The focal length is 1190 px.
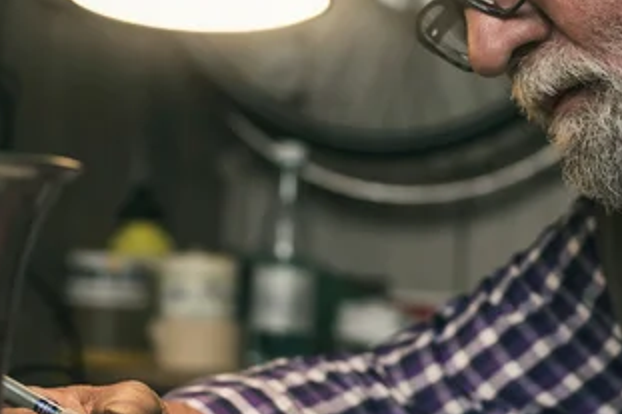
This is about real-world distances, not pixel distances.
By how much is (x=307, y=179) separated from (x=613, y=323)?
39.4 inches

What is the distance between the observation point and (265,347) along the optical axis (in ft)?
6.05

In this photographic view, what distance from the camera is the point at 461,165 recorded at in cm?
195

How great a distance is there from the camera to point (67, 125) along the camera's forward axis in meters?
1.88

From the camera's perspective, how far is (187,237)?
6.90 feet

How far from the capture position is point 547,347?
3.84 feet

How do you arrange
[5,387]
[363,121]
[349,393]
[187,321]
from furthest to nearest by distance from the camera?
[363,121], [187,321], [349,393], [5,387]

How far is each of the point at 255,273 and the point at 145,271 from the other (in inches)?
7.2

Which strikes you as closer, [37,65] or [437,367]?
[437,367]

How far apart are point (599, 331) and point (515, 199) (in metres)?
0.72

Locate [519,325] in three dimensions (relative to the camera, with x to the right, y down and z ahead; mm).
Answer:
(209, 119, 1184)

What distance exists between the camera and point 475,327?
120cm

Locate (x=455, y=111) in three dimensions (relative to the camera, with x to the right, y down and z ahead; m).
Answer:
(0.24, -0.16, 1.98)

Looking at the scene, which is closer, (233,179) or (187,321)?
(187,321)

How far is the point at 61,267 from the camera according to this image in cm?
183

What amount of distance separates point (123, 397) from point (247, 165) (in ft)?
4.63

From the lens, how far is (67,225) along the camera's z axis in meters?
1.86

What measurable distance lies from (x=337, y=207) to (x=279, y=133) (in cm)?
17

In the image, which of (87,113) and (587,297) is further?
(87,113)

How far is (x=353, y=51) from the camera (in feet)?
6.97

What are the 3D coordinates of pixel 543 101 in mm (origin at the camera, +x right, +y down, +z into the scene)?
(182, -83, 923)

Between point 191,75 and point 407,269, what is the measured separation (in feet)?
1.69

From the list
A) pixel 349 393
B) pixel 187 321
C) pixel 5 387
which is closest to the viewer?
pixel 5 387
